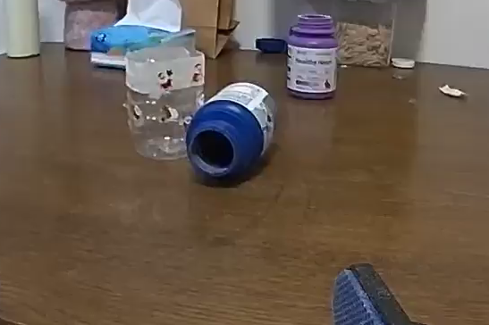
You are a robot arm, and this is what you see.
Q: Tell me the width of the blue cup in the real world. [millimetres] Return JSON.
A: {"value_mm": 63}
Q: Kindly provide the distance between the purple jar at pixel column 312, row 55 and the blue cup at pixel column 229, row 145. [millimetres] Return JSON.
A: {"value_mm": 262}
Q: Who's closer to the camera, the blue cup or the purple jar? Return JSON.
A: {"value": "blue cup"}
